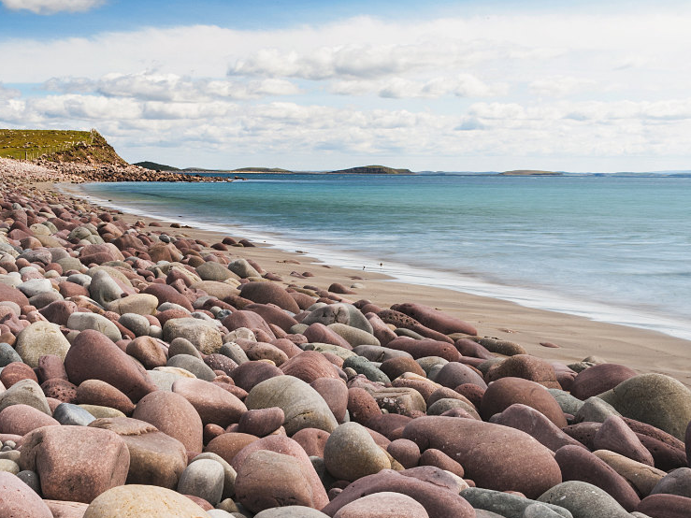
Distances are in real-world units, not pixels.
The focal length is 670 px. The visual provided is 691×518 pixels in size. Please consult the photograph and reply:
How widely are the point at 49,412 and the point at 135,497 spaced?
1.35m

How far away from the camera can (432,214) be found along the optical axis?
29.5 metres

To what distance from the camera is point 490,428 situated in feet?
10.8

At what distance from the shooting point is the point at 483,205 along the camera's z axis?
39.8 metres

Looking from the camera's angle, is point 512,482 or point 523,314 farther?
point 523,314

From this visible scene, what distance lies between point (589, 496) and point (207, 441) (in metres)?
1.69

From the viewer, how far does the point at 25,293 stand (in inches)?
209

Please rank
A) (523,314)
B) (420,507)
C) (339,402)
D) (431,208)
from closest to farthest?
1. (420,507)
2. (339,402)
3. (523,314)
4. (431,208)

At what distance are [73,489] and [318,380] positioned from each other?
165 cm

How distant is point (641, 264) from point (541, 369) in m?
9.63

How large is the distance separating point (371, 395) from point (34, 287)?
3060 mm

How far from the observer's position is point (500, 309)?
27.1ft

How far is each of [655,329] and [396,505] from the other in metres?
6.35

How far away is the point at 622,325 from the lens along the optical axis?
7.70 meters

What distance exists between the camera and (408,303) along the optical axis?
7055mm

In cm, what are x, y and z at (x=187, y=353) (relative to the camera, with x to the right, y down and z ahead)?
(-100, 60, 421)

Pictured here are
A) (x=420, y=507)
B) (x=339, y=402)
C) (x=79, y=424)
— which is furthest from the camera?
(x=339, y=402)

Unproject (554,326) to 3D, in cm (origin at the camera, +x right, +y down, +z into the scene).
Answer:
(223, 73, 745)

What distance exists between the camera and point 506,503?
8.78 ft

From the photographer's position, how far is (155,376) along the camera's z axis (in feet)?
11.9

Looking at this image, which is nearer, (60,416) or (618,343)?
(60,416)

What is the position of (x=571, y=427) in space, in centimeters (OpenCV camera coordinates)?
(127, 95, 390)

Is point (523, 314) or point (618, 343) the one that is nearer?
point (618, 343)
